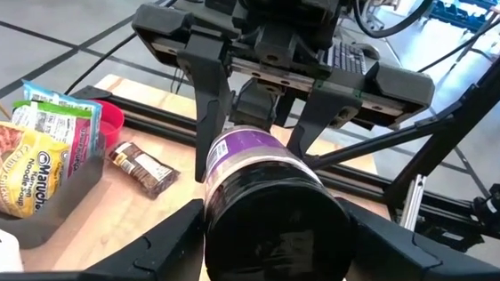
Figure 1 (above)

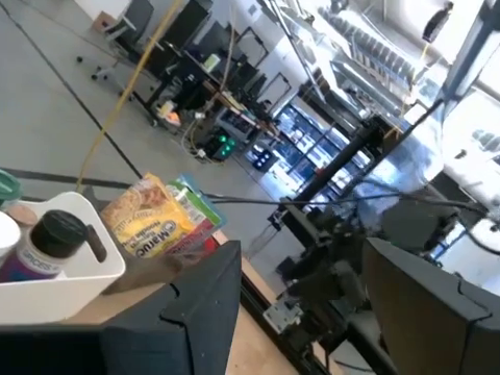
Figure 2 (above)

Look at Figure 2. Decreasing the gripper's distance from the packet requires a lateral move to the left.
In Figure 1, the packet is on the left.
